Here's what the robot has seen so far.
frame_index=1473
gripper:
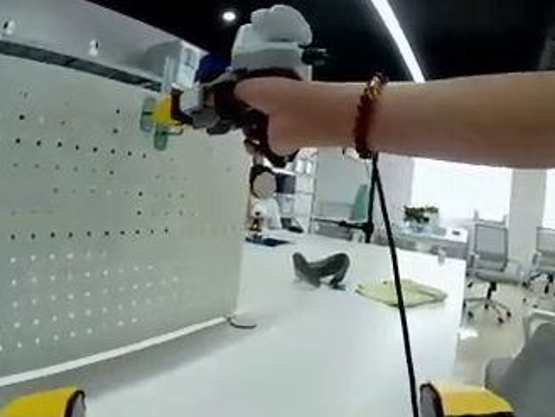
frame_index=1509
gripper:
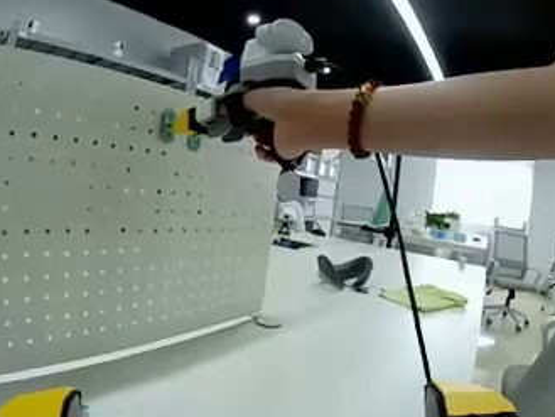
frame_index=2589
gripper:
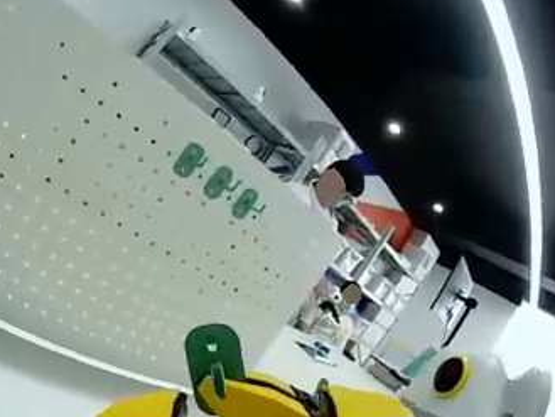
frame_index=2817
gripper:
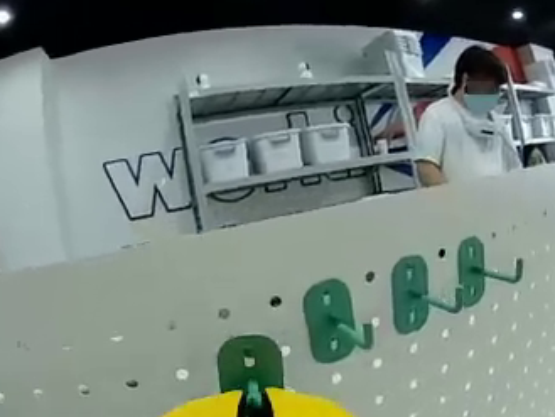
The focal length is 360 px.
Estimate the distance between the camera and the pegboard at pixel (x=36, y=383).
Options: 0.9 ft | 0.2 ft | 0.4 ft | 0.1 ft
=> 0.4 ft
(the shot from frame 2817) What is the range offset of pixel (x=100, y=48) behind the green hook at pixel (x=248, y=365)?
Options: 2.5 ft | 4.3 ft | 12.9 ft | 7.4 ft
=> 7.4 ft
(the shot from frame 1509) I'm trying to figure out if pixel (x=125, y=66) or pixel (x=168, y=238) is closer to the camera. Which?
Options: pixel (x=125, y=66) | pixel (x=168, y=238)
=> pixel (x=168, y=238)
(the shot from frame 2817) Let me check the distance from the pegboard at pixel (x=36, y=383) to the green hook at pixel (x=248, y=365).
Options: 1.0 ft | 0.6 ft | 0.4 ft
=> 0.4 ft
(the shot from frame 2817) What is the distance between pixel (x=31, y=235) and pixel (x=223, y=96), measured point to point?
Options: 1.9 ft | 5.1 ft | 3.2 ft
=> 5.1 ft
